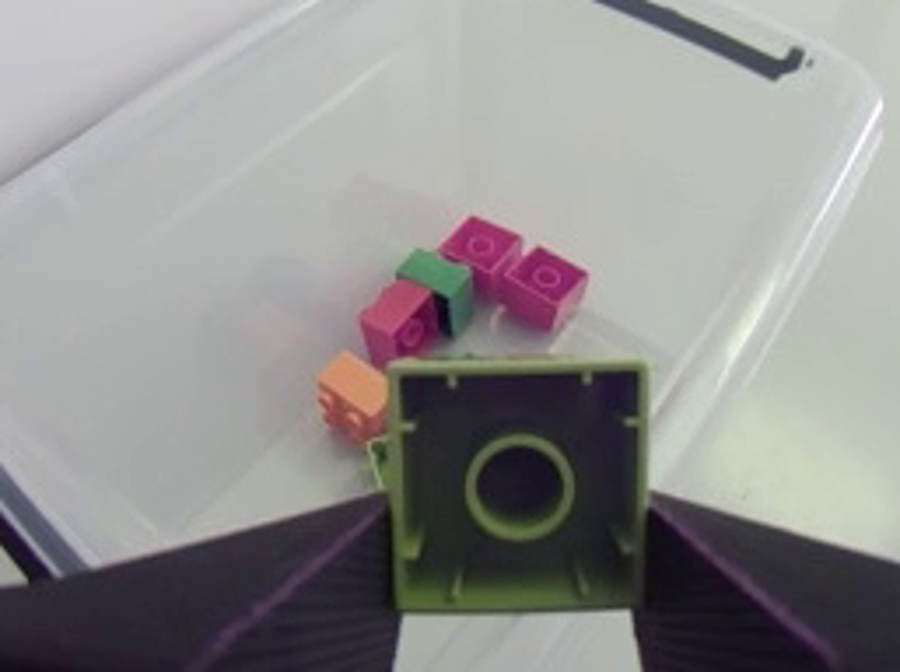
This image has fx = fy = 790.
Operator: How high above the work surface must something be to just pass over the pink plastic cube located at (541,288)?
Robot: 2.9 cm.
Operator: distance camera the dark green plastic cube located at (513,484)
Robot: 10.1 cm.
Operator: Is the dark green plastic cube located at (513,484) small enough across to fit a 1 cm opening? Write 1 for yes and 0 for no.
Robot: 0
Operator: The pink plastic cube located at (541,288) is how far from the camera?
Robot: 38.2 cm.
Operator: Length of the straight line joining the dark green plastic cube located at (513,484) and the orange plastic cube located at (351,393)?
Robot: 23.7 cm.
